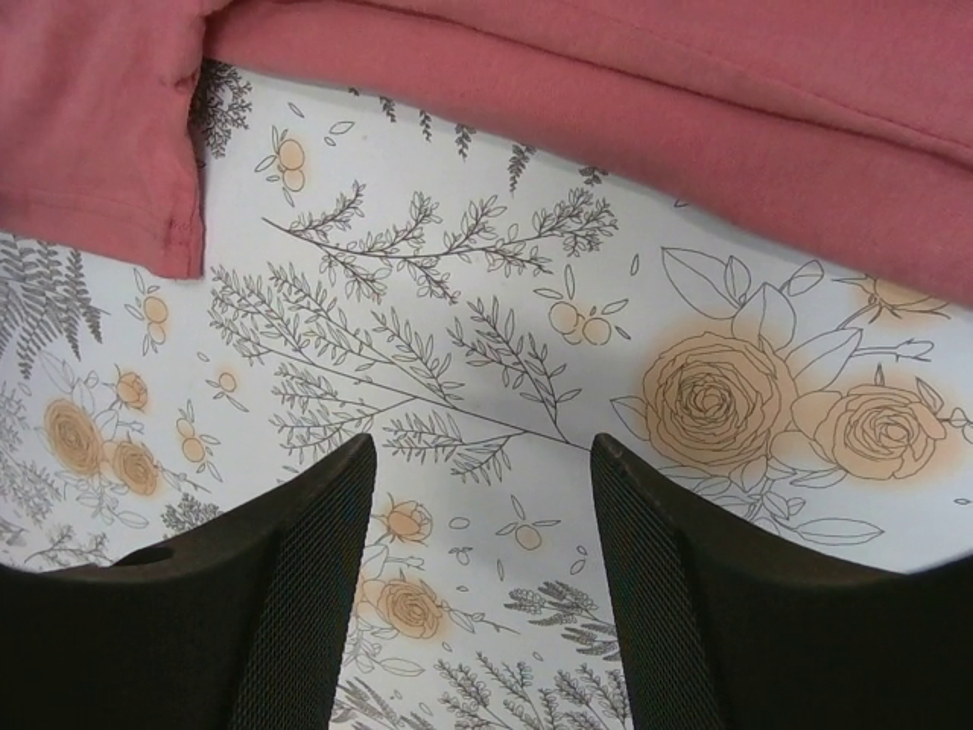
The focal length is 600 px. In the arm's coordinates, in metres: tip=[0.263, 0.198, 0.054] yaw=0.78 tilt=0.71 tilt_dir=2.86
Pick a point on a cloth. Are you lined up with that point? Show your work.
Cloth: pixel (795, 117)
Where the gripper would land if it went straight down: (535, 399)
Offset right in the picture ~ 0.065 m
Offset up in the picture ~ 0.078 m
Picture right, in the arm's axes = (cos(yaw), sin(yaw)) = (cos(0.78), sin(0.78)) = (0.711, 0.703)
Picture up, in the arm's axes = (-sin(yaw), cos(yaw)) = (-0.703, 0.711)
Move = offset right * picture right + offset up * picture up = 0.065 * (0.711, 0.703) + 0.078 * (-0.703, 0.711) = (-0.009, 0.101) m
Goal = tip + move = (0.263, 0.198) + (-0.009, 0.101) = (0.254, 0.299) m
Distance to move = sqrt((-0.009)**2 + 0.101**2) = 0.101 m
Lined up (within 0.02 m)? 0.101 >= 0.02, so no
